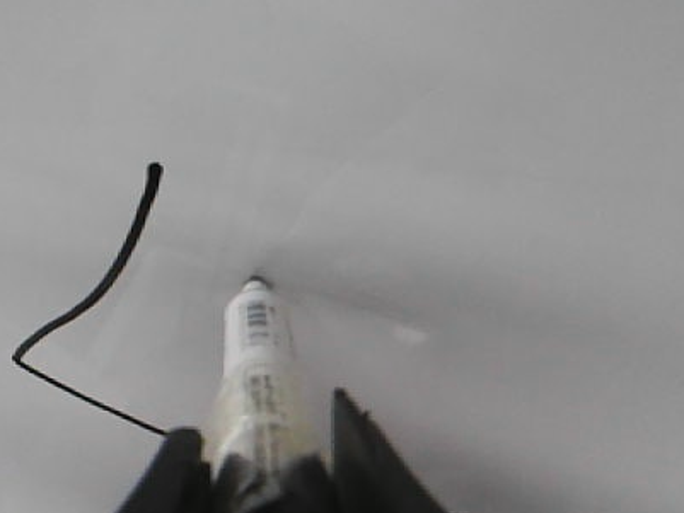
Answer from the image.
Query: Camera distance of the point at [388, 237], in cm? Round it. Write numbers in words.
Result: twenty centimetres
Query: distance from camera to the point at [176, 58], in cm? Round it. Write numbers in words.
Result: nineteen centimetres
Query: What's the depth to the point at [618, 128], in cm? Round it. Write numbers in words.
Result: seventeen centimetres
